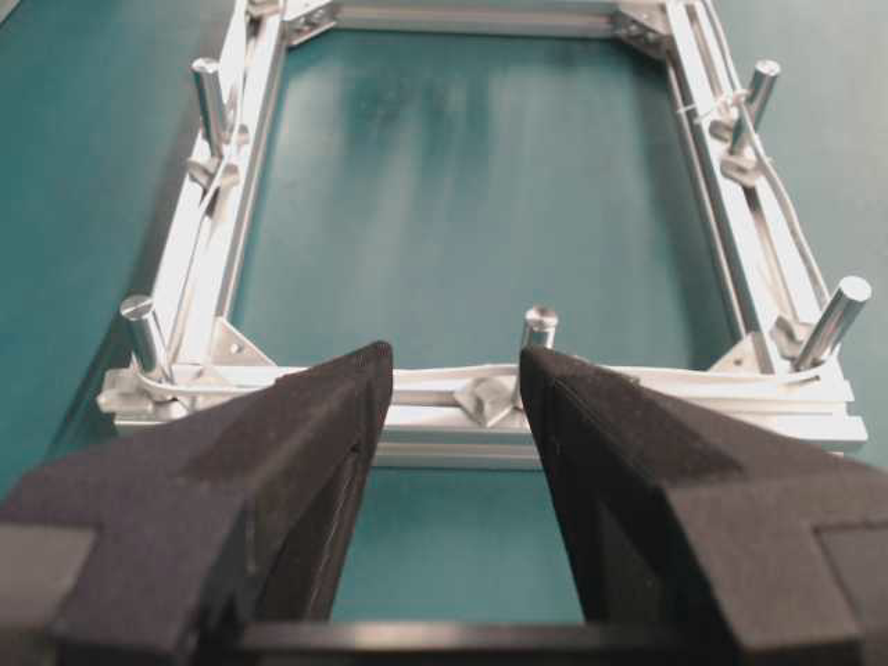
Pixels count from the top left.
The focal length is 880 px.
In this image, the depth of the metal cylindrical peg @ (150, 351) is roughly 33.8 cm.
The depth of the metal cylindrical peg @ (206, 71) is 41.3 cm.
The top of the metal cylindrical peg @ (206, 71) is 8.3 cm above the table.
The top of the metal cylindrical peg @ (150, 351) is 7.9 cm above the table.
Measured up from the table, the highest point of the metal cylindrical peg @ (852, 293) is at 7.9 cm.
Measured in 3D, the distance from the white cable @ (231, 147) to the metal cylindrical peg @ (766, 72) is 27.1 cm.
